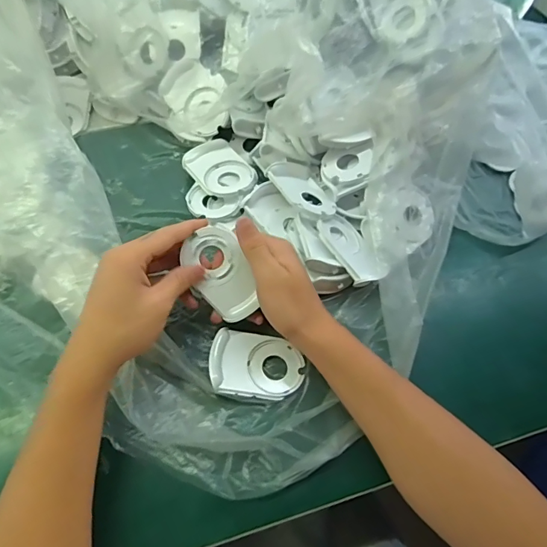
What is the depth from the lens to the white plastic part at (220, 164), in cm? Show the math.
Opposite edges: (195, 147), (242, 193)
Physical span across the view ≈ 7.1 cm
Apparent span = √((242 - 195)² + (193 - 147)²) = 66 px
Focal length ≈ 430 px
Distance = focal length · physical span / apparent span = 430 · 7.1 / 66 = 46.3 cm
